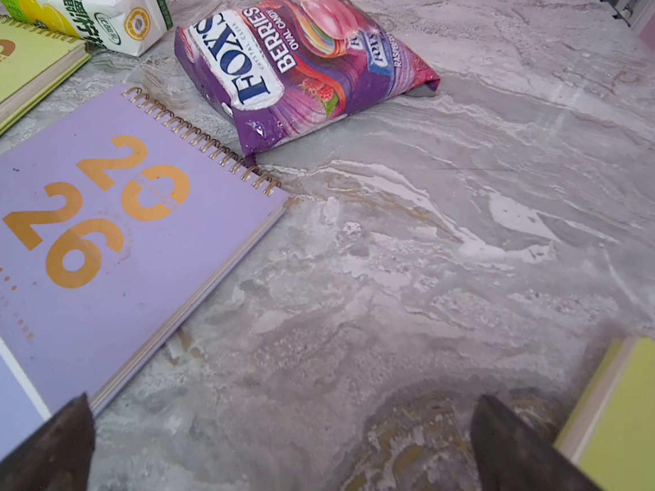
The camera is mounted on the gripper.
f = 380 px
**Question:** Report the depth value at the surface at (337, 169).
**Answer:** 23.1 cm

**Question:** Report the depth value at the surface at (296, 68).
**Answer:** 22.9 cm

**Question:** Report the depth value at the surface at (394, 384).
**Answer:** 17.4 cm

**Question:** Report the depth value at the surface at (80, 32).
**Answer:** 26.2 cm

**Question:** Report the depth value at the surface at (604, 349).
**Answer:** 19.1 cm

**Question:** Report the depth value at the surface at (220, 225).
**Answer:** 18.8 cm

